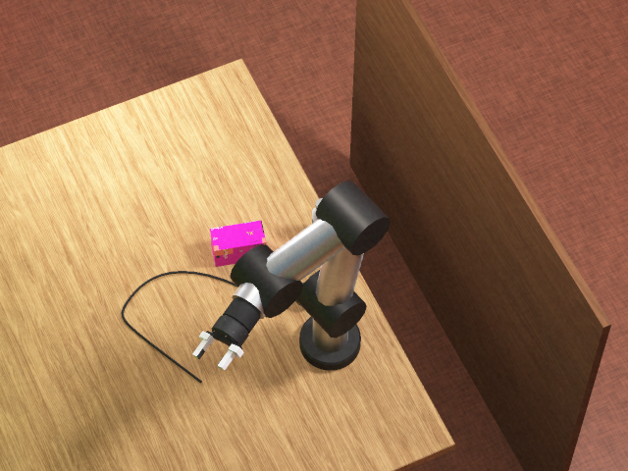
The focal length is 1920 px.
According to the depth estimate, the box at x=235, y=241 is 4.43 m from the camera.
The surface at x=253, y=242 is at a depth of 4.43 m.
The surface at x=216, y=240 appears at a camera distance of 4.43 m.
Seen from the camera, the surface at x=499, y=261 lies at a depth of 4.54 m.
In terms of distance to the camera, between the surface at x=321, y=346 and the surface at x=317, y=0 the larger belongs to the surface at x=317, y=0.
